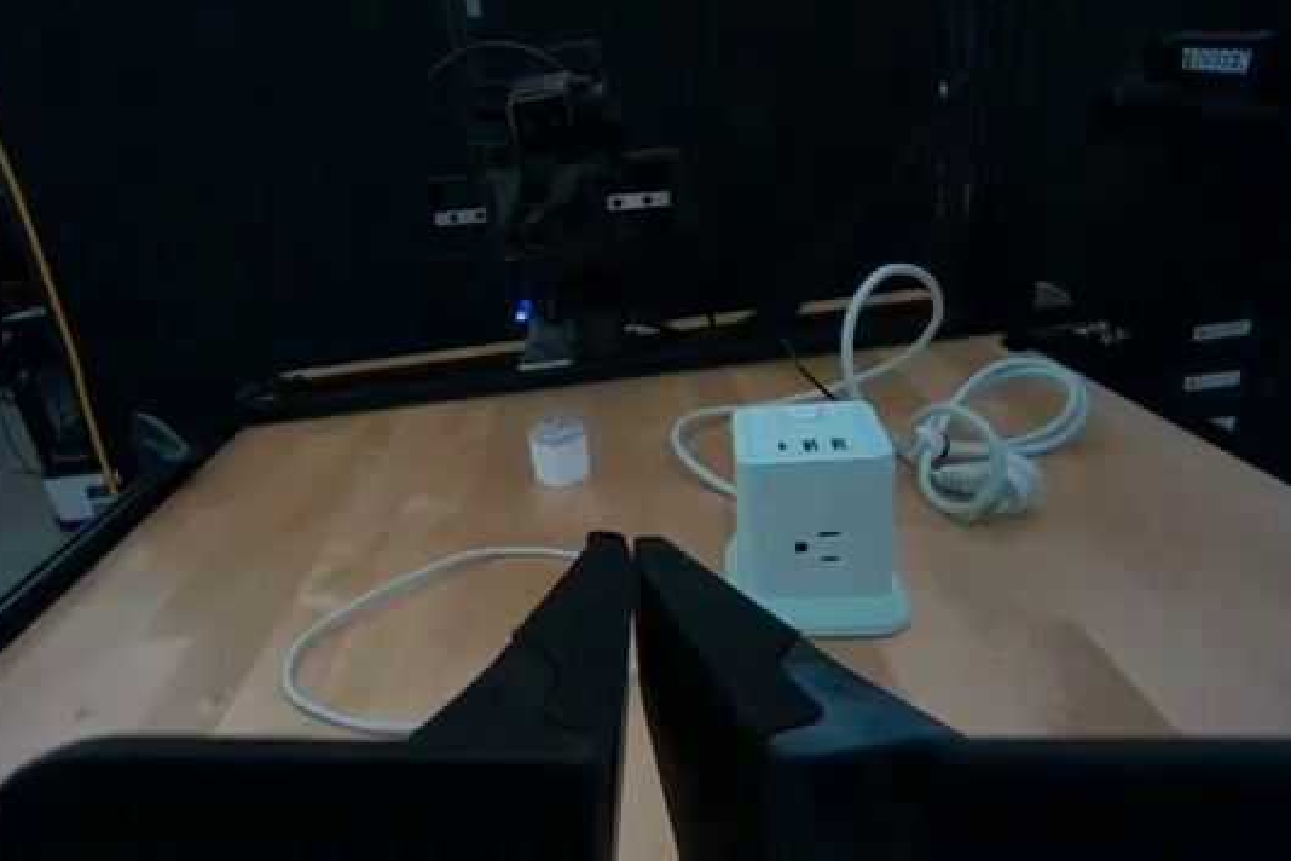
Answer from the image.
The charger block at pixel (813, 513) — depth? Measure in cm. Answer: Around 34.5 centimetres
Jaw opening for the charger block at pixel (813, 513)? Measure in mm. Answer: Around 67 millimetres
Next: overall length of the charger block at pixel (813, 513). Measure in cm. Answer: Around 11.0 centimetres
